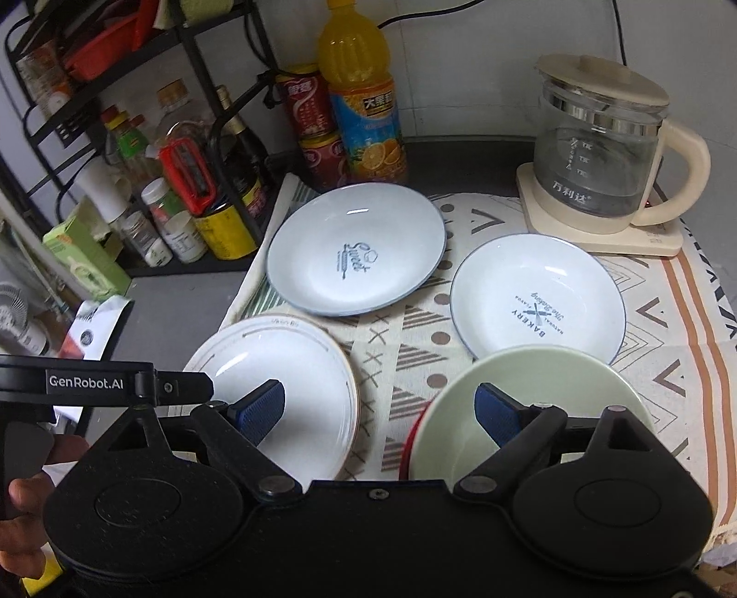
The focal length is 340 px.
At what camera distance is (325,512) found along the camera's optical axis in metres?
0.050

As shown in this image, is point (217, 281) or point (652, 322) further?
point (217, 281)

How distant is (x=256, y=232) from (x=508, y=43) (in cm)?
39.5

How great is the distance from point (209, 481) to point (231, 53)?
509 millimetres

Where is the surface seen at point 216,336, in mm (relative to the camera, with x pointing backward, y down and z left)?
(-329, 33, 168)

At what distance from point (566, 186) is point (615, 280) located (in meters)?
0.116

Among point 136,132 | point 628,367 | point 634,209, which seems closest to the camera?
point 628,367

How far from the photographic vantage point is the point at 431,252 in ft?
1.139

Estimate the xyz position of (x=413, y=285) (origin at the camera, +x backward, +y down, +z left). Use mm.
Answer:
(-328, -19, -34)

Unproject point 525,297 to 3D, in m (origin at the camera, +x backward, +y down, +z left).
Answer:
(-0.324, -0.007, -0.149)

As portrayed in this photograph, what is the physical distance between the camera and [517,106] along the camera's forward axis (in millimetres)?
392

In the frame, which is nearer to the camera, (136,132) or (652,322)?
(652,322)

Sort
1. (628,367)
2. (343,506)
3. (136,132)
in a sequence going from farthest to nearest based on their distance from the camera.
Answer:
(136,132)
(628,367)
(343,506)

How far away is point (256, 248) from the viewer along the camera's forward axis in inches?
16.01

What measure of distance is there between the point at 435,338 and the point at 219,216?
0.272 metres

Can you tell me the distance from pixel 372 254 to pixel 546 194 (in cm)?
21.4

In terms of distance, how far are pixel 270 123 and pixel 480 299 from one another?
1.229ft

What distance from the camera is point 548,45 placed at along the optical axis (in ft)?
0.995

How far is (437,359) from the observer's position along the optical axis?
1.008 feet

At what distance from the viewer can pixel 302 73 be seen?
0.339 meters

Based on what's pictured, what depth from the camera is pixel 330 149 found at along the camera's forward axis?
422 millimetres

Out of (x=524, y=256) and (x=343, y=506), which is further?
(x=524, y=256)

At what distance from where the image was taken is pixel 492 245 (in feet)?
1.098
